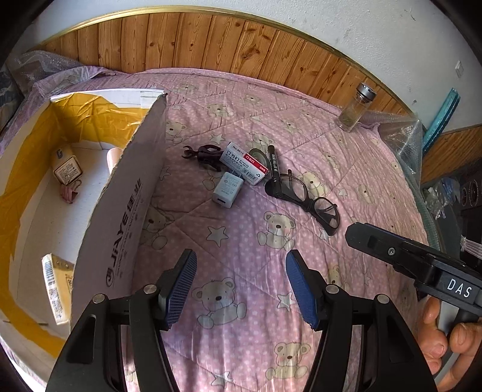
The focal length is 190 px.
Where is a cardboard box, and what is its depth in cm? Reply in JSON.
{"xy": [94, 233], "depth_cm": 9.0}
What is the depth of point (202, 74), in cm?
45.2
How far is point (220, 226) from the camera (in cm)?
24.3
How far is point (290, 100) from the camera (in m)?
0.507
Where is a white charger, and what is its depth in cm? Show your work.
Location: (226, 191)
Edges: (219, 204), (234, 175)
Size in the image = √((234 − 219)² + (204 − 175)²) = 33 px
Actual size ≈ 4.7 cm
Depth = focal length × actual size ÷ size in the image = 190 × 4.7 ÷ 33 = 27.1 cm
